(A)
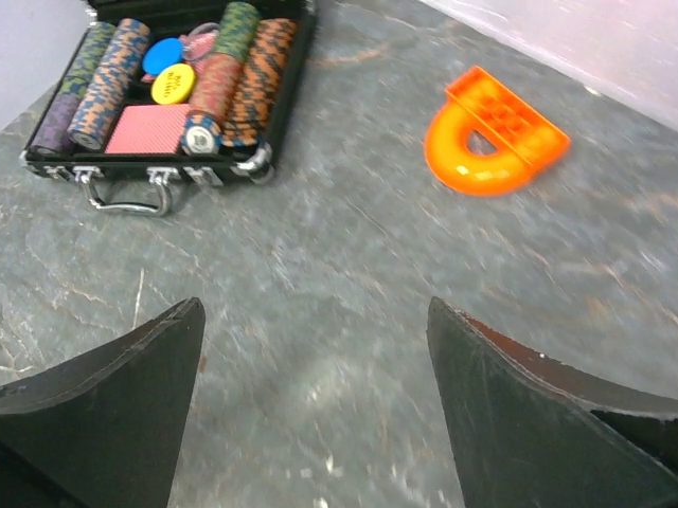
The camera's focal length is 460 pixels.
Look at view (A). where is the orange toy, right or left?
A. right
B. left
A. right
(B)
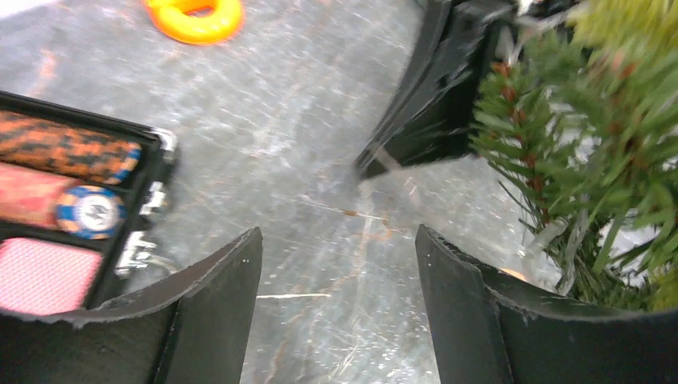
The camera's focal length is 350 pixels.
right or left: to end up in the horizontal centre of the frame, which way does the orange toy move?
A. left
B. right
B. right
